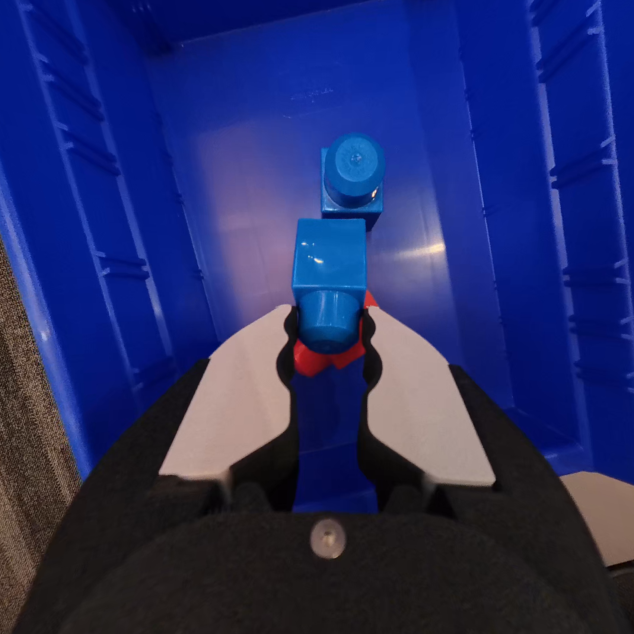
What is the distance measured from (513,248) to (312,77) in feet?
0.508

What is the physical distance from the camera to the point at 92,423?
10.3cm

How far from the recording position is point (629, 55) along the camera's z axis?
0.103m

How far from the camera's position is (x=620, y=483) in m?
0.197

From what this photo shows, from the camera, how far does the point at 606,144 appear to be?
113mm

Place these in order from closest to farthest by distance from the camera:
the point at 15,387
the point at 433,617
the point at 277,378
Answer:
the point at 433,617
the point at 277,378
the point at 15,387

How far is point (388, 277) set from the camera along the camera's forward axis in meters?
0.191

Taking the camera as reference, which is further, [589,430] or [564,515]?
[589,430]

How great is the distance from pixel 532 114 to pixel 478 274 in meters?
0.084

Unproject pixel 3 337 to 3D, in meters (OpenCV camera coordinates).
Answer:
(-0.973, 0.067, 0.984)

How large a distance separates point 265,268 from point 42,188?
10.5 centimetres

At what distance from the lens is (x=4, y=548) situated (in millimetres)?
1027

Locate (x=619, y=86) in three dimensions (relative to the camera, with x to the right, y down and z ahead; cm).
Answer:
(10.9, -8.3, 10.7)

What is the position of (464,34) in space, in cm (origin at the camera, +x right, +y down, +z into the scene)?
(8.5, -16.1, 17.6)

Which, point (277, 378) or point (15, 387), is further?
point (15, 387)

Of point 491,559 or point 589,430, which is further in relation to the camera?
point 589,430

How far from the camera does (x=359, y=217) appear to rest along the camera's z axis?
155mm

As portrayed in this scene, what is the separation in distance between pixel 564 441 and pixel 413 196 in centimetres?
16.5

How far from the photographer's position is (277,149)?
7.42 inches

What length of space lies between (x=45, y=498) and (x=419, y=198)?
4.711 feet

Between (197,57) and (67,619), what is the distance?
244 mm

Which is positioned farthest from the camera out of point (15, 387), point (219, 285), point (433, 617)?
point (15, 387)

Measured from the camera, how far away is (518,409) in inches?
7.48
